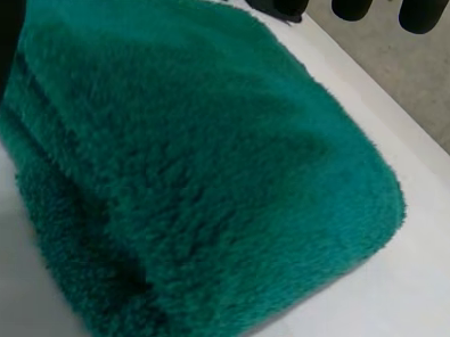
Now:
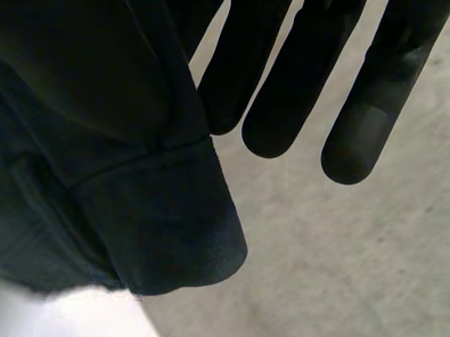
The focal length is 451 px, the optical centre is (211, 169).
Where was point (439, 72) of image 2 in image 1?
out of view
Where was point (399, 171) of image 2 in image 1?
out of view
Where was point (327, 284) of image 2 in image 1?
out of view
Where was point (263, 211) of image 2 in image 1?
out of view
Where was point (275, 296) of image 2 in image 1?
out of view
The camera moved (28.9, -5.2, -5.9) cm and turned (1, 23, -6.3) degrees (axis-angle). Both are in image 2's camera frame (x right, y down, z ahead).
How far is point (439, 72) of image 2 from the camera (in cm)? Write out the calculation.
Match in image 1: out of view, so can't triangulate
Estimated depth ≈ 60.8 cm
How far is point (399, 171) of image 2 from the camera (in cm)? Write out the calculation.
Match in image 1: out of view, so can't triangulate
Estimated depth ≈ 62.0 cm
